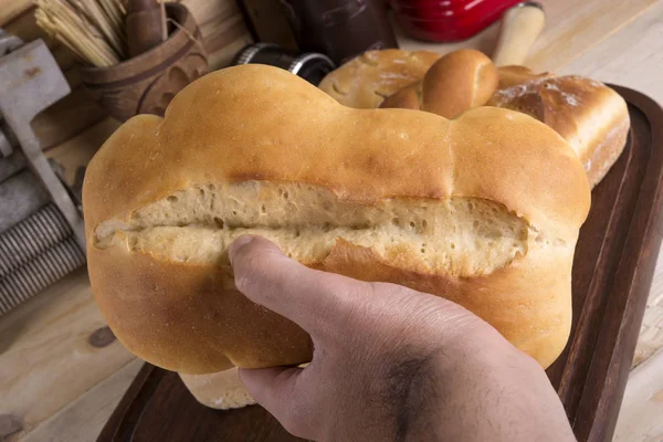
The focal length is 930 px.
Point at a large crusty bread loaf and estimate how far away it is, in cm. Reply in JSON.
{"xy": [326, 216], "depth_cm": 45.8}
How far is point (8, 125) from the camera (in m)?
0.60
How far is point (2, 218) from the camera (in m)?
0.61
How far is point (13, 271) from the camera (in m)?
0.64
